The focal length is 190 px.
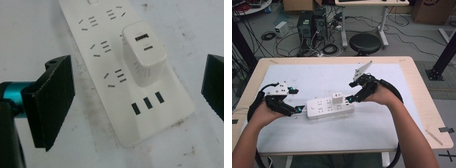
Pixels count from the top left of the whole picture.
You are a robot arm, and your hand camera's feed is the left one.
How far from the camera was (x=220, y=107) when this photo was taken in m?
0.10

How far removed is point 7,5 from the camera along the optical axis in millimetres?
297

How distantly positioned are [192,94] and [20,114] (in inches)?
7.60

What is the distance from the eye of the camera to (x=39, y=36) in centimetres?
27.0

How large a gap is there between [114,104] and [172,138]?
3.01 inches

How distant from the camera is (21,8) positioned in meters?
0.29

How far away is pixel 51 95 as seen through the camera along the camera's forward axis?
0.282ft

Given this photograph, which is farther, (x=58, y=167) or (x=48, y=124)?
(x=58, y=167)

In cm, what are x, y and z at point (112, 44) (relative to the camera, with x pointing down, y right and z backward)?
(-4.8, 0.1, -22.1)

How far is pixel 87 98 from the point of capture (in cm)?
22.9

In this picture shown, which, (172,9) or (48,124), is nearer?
(48,124)

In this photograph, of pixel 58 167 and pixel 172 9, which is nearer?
pixel 58 167

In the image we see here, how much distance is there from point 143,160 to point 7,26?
0.876 ft

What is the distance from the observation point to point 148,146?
20.2cm

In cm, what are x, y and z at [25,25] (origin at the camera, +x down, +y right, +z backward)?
(-8.7, -12.8, -27.9)

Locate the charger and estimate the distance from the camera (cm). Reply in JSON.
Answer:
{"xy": [143, 53], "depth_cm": 15.7}

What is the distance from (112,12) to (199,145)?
0.630 ft

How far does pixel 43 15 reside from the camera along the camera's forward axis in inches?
11.20
